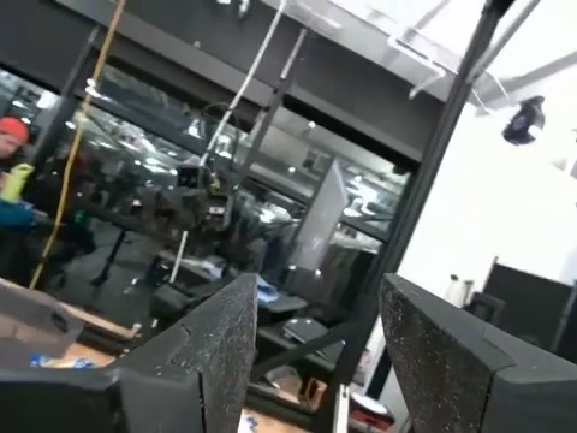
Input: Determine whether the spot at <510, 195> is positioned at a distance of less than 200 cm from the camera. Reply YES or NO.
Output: NO
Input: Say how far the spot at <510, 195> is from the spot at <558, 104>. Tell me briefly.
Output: Estimated: 84 cm.
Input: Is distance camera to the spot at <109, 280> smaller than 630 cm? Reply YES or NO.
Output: YES
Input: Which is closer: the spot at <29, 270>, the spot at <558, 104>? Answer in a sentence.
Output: The spot at <29, 270> is closer to the camera.
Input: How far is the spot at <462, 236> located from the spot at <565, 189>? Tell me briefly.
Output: roughly 90 cm
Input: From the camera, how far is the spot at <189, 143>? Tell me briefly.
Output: About 337 cm from the camera.
